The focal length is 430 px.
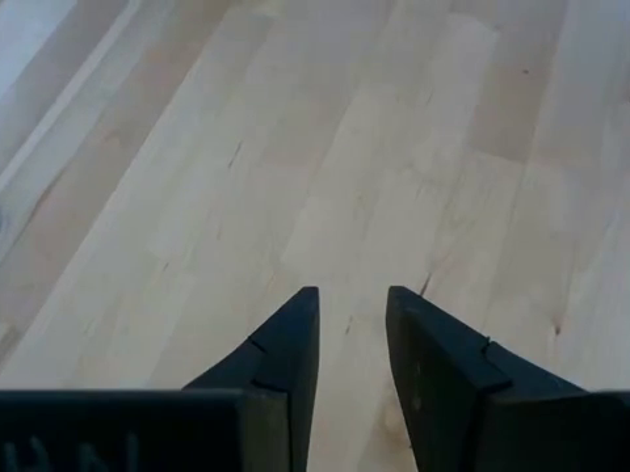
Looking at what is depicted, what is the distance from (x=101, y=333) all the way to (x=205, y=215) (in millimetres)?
107

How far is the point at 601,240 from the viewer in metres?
0.29

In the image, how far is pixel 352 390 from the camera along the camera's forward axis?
10.37 inches

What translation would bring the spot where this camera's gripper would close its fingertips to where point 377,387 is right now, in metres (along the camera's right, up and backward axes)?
(0.029, -0.074, -0.154)

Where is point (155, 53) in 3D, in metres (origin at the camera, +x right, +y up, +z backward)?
(-0.140, 0.161, -0.372)

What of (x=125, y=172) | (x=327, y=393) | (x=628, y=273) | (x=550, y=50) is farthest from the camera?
(x=550, y=50)

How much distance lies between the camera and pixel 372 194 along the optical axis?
0.31 m

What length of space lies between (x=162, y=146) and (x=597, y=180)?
0.33m

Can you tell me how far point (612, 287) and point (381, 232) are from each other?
0.16m

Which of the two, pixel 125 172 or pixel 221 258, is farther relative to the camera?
pixel 125 172

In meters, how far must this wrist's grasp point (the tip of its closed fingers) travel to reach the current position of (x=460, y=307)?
0.19

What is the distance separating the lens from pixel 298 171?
12.70 inches

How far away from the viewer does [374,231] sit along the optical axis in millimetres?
302

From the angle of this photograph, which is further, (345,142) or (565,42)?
(565,42)

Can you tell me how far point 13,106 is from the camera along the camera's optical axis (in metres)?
0.36

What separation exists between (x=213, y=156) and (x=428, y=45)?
0.20 metres

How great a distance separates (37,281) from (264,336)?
29.1 centimetres

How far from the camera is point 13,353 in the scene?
11.05 inches

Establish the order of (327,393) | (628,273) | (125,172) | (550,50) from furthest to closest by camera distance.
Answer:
(550,50), (125,172), (628,273), (327,393)

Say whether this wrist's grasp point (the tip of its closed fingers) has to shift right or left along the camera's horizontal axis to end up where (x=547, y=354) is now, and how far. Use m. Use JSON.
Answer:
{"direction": "right", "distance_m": 0.138}

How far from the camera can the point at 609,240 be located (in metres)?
0.29

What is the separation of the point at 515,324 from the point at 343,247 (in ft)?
0.40

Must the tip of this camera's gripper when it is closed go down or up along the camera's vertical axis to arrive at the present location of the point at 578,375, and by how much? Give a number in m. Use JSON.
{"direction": "down", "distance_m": 0.066}

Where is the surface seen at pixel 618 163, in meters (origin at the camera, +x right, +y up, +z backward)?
(0.225, 0.054, -0.314)

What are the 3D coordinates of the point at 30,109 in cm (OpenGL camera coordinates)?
(-24.0, 10.7, -35.5)

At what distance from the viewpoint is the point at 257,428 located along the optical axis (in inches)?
1.74

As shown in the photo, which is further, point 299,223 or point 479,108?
point 479,108
